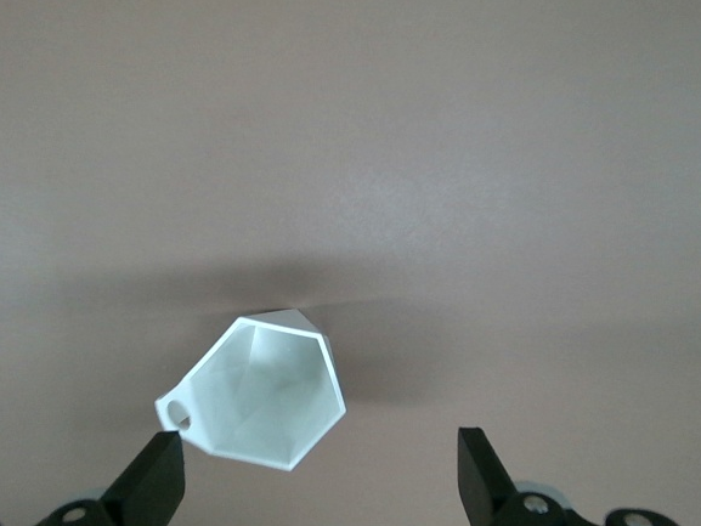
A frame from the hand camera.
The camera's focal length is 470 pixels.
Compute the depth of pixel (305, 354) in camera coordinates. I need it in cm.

Approx. 34.1 cm.

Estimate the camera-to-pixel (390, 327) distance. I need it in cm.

Approx. 34.2 cm.

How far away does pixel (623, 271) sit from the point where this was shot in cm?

Approx. 34.2 cm.

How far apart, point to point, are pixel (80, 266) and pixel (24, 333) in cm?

Approx. 6.4 cm.

